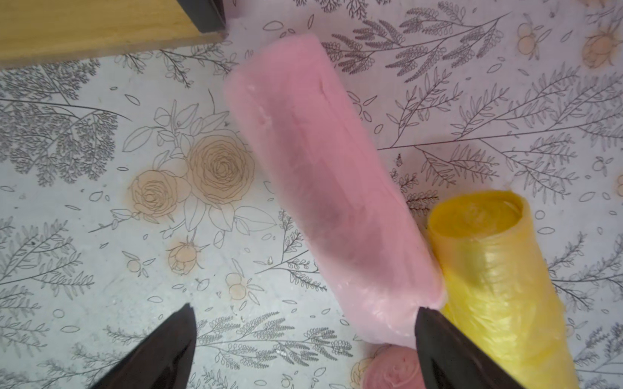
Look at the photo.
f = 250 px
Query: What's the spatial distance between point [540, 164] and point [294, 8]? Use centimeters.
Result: approx 17.8 cm
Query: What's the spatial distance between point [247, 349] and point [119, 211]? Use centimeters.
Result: approx 11.6 cm
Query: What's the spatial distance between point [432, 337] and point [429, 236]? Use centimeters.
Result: approx 5.3 cm
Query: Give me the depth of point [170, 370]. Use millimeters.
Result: Somewhere near 87 mm.
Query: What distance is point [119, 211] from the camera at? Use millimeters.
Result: Its depth is about 149 mm.
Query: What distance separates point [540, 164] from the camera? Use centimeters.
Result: Somewhere near 16.7 cm.
